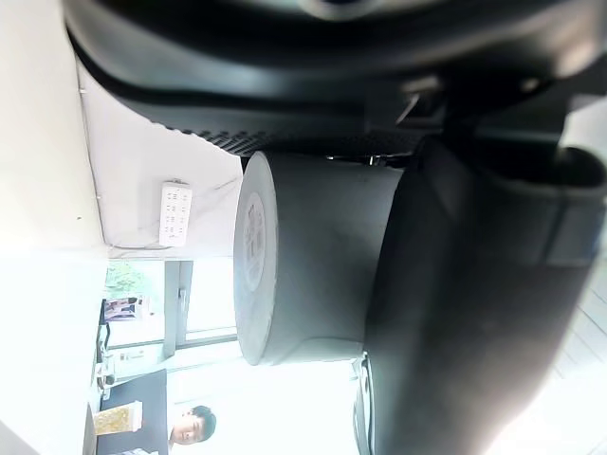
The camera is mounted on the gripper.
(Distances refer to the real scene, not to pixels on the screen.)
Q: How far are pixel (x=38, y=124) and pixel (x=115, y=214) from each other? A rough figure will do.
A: 17 inches
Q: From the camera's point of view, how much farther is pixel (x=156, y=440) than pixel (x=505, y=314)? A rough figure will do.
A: 34 inches
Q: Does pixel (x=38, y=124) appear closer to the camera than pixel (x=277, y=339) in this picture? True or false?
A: false
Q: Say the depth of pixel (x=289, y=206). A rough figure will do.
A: 3 inches
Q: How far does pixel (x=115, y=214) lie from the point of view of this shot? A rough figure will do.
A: 30 inches
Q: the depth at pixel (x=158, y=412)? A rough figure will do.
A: 38 inches
